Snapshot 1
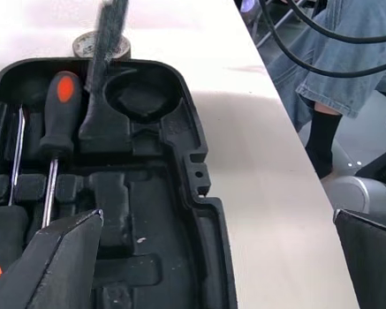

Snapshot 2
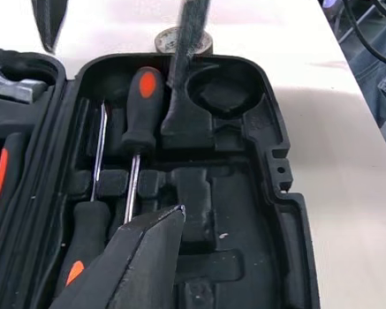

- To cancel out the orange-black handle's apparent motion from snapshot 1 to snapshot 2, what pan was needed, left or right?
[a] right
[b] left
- a
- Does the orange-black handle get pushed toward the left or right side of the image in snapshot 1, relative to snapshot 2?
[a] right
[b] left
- b
